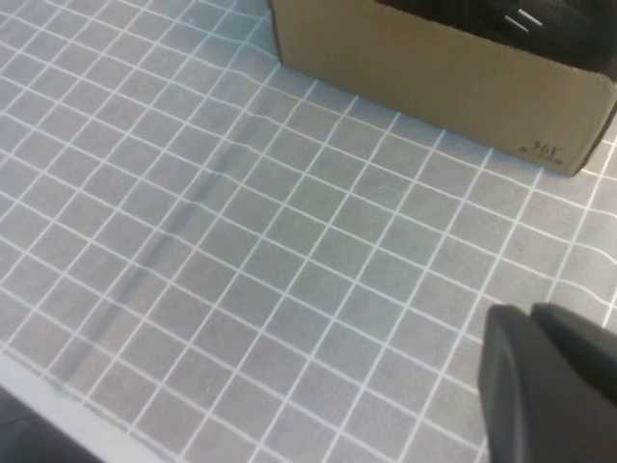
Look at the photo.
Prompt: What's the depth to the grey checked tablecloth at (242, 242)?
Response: 53 cm

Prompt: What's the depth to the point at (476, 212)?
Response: 52 cm

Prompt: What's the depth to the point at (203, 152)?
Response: 58 cm

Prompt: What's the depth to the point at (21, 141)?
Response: 61 cm

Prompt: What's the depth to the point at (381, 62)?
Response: 52 cm

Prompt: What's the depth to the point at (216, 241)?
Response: 53 cm

